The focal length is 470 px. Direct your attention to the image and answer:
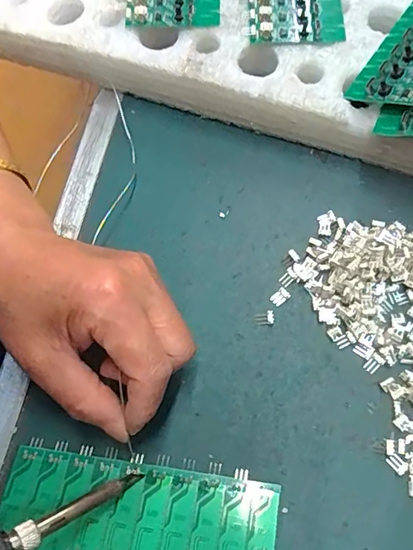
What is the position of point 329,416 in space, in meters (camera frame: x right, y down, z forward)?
(0.068, 0.078, 0.252)

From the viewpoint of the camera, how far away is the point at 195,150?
12.90 inches

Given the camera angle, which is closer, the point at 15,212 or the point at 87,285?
the point at 87,285

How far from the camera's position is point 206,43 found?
318 mm

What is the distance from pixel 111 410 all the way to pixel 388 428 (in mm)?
146

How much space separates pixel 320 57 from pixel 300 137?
0.051 metres

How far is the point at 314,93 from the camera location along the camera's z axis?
0.298 meters

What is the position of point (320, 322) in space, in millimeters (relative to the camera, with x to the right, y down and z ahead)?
(68, 28, 272)

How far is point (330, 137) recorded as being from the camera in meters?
0.304

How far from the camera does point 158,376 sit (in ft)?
0.690

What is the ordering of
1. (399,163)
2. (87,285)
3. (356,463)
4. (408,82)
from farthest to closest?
(399,163), (408,82), (356,463), (87,285)

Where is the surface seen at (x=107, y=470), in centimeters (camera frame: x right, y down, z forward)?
(-5.1, 10.3, 24.5)

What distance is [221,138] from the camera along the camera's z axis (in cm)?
33.3

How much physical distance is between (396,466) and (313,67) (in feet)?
0.805

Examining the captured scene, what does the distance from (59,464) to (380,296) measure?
7.95 inches

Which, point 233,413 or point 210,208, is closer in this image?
point 233,413

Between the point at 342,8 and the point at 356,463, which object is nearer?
the point at 356,463

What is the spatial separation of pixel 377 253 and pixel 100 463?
194mm

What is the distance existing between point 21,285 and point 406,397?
0.674ft

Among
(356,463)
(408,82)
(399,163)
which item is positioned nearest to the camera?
(356,463)

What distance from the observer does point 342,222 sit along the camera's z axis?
0.293m

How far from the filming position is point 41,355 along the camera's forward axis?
0.220 meters

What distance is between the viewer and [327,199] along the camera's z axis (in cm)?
30.4
